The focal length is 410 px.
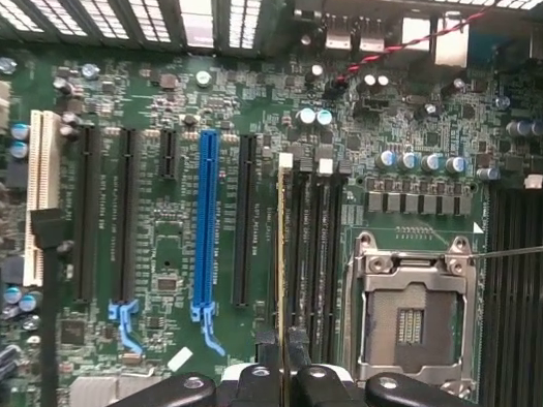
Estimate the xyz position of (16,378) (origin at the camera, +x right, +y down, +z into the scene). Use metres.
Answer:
(-0.133, 0.092, 0.207)

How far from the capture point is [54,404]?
0.207 meters

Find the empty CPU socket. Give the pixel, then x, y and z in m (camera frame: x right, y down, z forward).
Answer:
[408,311], at (0.076, 0.061, 0.230)

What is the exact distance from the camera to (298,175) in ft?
0.711

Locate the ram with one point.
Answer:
(281, 259)

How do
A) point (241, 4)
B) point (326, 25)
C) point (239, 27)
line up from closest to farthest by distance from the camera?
1. point (241, 4)
2. point (239, 27)
3. point (326, 25)

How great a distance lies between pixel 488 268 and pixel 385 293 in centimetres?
6.5

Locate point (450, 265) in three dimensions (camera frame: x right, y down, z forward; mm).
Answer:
(100, 35, 229)

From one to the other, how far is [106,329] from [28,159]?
0.096 meters

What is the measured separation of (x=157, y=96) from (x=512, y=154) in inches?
8.03

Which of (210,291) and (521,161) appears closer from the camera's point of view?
(210,291)

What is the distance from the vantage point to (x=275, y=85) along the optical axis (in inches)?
8.72

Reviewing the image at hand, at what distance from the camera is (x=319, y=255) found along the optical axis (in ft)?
0.730

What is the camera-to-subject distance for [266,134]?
0.725ft

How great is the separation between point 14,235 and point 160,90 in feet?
0.350

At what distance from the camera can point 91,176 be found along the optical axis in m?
0.202

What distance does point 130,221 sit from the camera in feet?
0.670

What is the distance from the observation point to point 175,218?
21.6 cm

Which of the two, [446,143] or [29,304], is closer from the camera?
[29,304]
